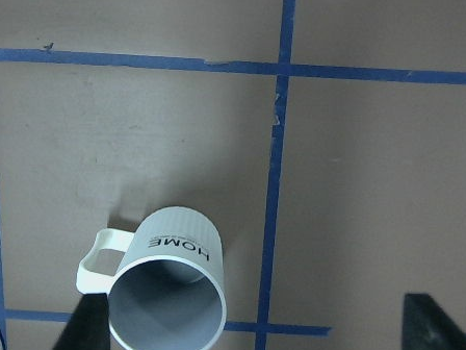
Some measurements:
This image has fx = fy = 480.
Quick check: fingertips to the cup @ column 187, row 319, along the approach axis, how far? [millimetres] Roughly 204 millimeters.
State whether the cup @ column 187, row 319 appears left or right of the gripper. Should be left.
quick one: wrist camera frame, up or down for the fingers to point at the cup @ column 187, row 319 Go down.
